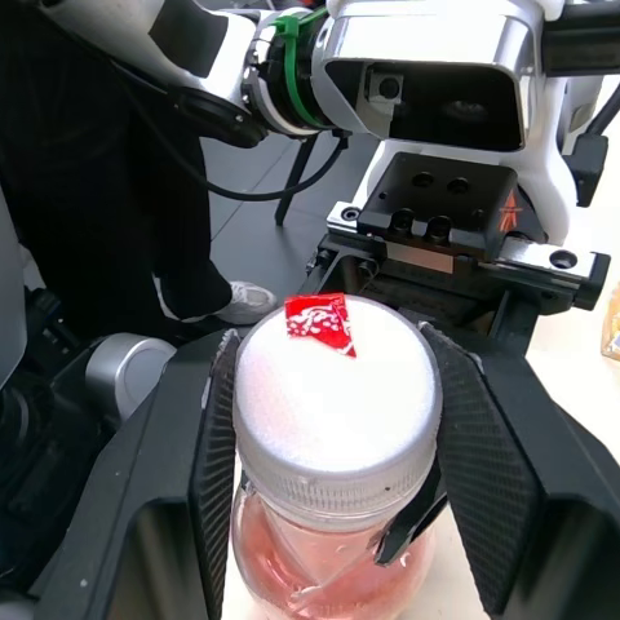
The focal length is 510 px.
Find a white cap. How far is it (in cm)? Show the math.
Position in the image: (337, 429)
Edges: (234, 413), (439, 413)
Span in pixels = 439 − 234 = 205 px
Actual span ≈ 3.4 cm
Distance = focal length × actual span ÷ span in pixels = 510 × 3.4 ÷ 205 = 8.5 cm
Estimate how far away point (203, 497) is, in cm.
6.2
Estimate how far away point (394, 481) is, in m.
0.08
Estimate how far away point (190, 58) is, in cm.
29.1
